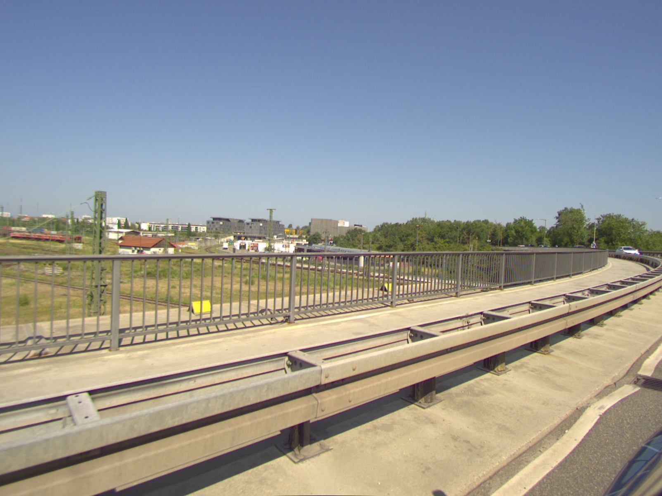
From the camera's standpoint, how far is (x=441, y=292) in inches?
387

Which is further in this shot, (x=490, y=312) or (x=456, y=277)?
(x=456, y=277)

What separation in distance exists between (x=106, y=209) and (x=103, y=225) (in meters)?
0.78

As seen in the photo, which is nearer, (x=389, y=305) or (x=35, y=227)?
(x=389, y=305)

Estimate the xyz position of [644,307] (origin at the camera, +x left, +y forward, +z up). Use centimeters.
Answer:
(-691, 916, -127)

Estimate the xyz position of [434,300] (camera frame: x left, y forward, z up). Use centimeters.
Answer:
(-213, 851, -104)

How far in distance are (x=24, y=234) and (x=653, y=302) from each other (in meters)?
21.7

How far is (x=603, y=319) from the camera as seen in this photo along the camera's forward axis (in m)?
7.15

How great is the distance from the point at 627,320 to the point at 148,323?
41.2 m

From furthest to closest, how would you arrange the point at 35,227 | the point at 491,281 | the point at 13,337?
the point at 13,337
the point at 35,227
the point at 491,281

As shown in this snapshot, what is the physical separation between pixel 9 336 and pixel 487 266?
130 feet

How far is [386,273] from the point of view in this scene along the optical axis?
7.40 metres

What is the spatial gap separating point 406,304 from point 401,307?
411mm

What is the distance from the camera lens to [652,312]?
8723mm

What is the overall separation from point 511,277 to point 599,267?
13.3m

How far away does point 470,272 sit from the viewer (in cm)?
952

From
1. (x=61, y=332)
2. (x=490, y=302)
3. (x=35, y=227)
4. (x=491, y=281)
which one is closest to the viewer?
(x=490, y=302)

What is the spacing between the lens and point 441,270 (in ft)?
28.1

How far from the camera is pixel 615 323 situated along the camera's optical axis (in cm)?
731

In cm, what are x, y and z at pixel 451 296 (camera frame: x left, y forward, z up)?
(-268, 920, -104)

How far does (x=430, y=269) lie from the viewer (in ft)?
27.3

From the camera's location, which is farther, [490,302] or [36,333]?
[36,333]

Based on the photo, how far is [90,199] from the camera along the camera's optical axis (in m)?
19.4
